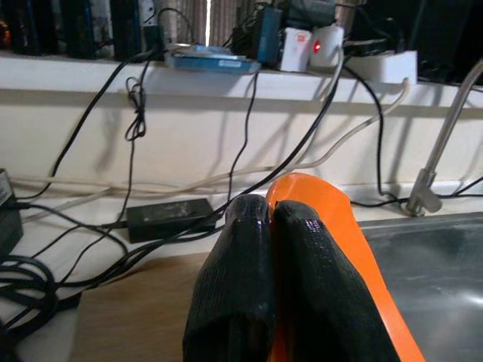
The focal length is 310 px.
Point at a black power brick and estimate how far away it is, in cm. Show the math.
Pixel: (149, 222)
Opposite edges: (127, 225), (208, 215)
Size in pixels = sqrt((208 - 127)**2 + (225 - 215)**2) = 82 px
True size ~ 11.9 cm
Distance from the camera = focal length * true size / size in pixels = 310 * 11.9 / 82 = 45.0 cm
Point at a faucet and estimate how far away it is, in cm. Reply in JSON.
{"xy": [423, 197], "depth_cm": 55.4}
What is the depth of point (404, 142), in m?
0.59
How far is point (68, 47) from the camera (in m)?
0.41
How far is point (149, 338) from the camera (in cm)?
30.9
